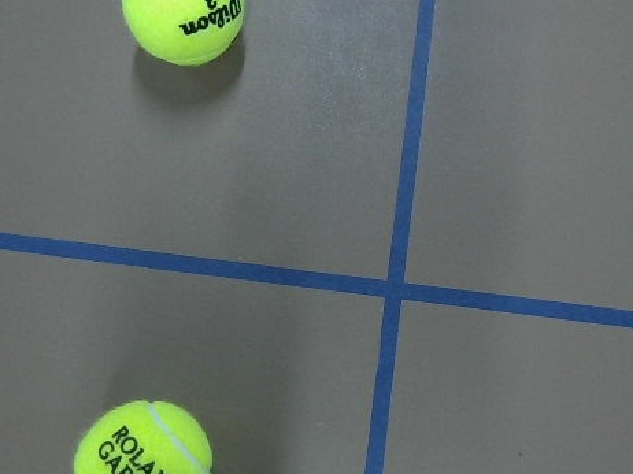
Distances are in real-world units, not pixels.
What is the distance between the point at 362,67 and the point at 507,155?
0.349 ft

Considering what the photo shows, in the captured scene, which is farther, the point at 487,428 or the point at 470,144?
the point at 470,144

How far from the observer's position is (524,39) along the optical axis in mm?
400

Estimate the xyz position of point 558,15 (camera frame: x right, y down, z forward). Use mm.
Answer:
(156, -143, 402)

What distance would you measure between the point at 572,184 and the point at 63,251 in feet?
1.025

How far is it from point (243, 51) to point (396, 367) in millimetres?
218

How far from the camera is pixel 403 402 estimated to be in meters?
0.368

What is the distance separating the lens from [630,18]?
15.77 inches

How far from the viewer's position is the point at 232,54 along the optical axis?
0.401m

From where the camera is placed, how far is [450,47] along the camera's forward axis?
1.311 feet

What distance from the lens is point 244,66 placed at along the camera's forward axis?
0.400 m

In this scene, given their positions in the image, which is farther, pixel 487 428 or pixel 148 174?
pixel 148 174

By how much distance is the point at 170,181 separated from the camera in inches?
15.35

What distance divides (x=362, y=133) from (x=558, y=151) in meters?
0.122

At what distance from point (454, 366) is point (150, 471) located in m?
0.177

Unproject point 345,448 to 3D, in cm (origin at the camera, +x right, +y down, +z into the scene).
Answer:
(1.7, 12.2, 36.5)

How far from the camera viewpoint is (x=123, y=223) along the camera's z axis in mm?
387

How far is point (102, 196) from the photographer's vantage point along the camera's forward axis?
15.33 inches

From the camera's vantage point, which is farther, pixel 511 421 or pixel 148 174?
pixel 148 174

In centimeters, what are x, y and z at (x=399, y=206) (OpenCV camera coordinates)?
(5.1, -1.9, 38.5)

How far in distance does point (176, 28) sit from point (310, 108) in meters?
0.094
